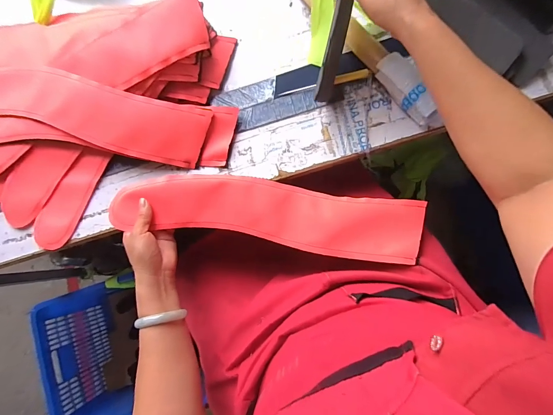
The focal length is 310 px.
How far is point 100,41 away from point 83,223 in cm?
28.4

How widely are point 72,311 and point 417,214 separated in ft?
3.836

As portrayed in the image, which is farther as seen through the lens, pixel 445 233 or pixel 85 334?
pixel 85 334

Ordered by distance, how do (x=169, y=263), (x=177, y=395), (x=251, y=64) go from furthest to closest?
(x=251, y=64)
(x=169, y=263)
(x=177, y=395)

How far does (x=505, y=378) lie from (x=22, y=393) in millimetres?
1890

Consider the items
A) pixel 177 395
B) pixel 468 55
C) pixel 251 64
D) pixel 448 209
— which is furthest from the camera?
pixel 448 209

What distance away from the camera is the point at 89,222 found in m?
0.514

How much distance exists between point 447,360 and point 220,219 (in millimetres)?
342

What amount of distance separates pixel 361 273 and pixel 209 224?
238 mm

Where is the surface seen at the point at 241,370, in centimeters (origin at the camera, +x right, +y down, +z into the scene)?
(-4.9, 22.7, 43.6)

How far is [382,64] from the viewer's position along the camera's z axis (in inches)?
17.79

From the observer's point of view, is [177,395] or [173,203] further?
[173,203]

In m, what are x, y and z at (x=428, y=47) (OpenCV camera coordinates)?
(0.159, -0.167, 0.328)

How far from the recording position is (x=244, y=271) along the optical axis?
1.861 feet

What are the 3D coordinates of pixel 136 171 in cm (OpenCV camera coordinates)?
(-23.3, -6.0, 52.0)

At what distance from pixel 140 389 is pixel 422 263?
0.401 meters

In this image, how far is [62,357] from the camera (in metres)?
1.010

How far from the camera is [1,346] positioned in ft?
4.245

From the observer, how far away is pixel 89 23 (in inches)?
19.24

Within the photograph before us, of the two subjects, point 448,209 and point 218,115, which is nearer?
point 218,115

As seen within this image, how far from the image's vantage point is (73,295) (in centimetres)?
108.2

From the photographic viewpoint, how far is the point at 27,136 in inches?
20.17

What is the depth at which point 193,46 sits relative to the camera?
46.3cm
